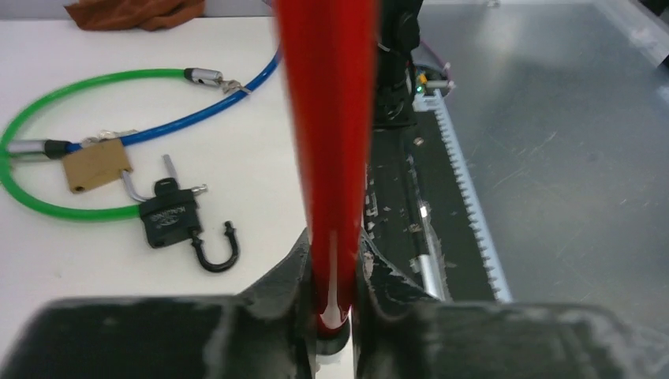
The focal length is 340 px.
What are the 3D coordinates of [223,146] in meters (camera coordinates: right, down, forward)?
(-0.150, -0.057, 0.438)

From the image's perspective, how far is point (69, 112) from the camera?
0.471 metres

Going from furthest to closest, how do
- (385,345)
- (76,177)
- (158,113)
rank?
(158,113) > (76,177) > (385,345)

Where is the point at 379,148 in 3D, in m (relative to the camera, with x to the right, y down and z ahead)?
(0.051, -0.054, 0.438)

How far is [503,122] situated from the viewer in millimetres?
468

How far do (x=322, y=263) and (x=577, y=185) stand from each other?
1.405ft

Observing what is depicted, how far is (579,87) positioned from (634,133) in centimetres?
10.6

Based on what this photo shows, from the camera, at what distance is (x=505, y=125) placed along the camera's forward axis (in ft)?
1.524

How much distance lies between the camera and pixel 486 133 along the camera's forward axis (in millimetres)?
456

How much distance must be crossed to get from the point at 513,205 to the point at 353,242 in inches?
14.05

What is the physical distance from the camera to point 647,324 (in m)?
0.310

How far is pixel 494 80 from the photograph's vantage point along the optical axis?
0.525 m

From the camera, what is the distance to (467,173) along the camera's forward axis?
0.414 m

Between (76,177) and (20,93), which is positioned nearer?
(76,177)

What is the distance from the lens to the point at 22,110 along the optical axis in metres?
0.474

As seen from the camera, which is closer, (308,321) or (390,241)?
(308,321)

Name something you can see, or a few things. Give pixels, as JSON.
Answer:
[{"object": "red cable", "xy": [327, 118]}]
